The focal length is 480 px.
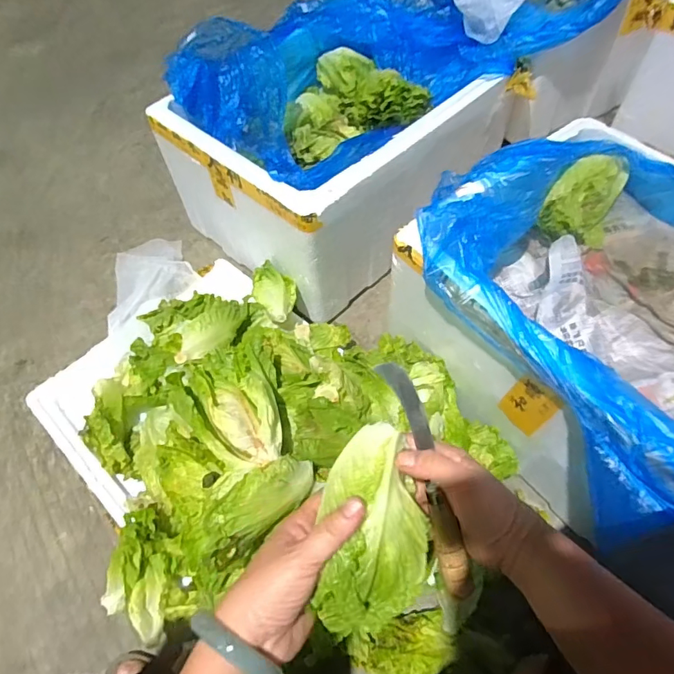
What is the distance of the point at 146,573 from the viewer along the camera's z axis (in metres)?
0.665

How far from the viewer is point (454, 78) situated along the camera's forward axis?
928mm

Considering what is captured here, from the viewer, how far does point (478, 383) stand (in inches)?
27.66

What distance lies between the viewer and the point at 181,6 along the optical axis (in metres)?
1.986

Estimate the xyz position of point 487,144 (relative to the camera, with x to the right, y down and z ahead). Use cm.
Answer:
(32.2, -41.3, 103.2)

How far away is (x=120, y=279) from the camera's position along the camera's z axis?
3.392 ft

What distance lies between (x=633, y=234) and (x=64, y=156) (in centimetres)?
137.8

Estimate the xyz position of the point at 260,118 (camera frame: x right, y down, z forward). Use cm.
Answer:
(-14.0, -40.2, 88.4)

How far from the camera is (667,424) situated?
1.637ft

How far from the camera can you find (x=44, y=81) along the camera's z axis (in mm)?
1524

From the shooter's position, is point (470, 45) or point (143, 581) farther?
point (470, 45)

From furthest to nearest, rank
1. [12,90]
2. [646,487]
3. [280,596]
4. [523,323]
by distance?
[12,90] > [523,323] > [646,487] > [280,596]

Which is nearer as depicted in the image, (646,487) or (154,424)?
(646,487)

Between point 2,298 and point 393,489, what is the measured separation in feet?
3.493

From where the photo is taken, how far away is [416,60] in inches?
39.32

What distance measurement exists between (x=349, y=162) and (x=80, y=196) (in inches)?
31.65

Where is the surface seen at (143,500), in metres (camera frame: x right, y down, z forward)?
(-0.293, 0.247, 0.727)

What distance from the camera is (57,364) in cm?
96.2

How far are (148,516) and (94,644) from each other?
0.660 ft

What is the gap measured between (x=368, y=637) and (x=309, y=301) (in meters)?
0.546

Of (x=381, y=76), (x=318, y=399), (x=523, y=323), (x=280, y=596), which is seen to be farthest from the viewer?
(x=381, y=76)

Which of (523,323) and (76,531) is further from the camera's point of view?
(76,531)

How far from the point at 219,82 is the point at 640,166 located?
2.385ft
